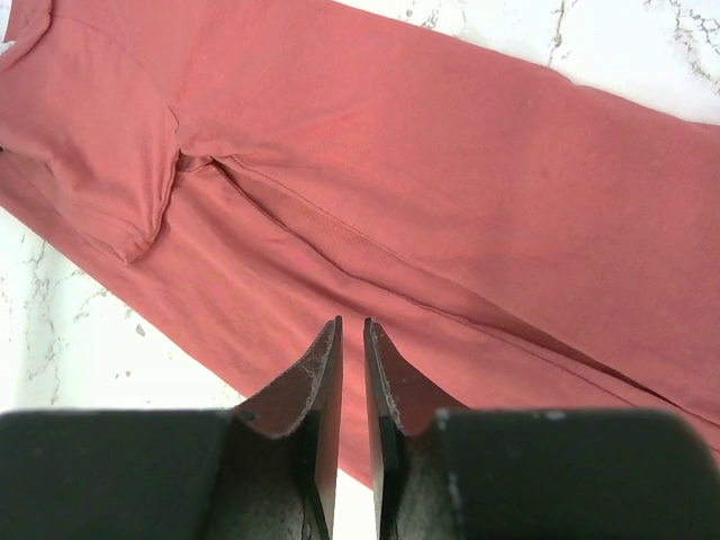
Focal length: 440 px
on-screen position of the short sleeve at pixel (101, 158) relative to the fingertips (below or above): above
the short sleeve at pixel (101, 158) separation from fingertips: 28.9 cm
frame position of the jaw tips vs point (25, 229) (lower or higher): lower
